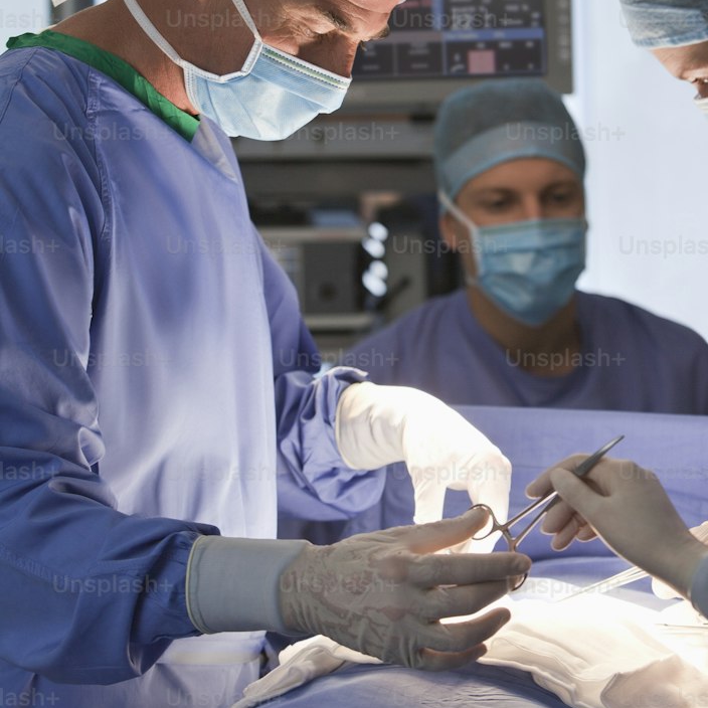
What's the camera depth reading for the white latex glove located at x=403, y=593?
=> roughly 5.9 feet
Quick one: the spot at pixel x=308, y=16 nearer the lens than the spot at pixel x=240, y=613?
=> nope
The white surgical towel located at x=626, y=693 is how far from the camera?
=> roughly 6.3 feet
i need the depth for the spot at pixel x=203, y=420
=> roughly 6.7 feet
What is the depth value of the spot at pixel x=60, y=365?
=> roughly 6.0 feet
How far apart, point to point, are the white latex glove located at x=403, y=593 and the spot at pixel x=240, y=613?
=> roughly 0.4 feet
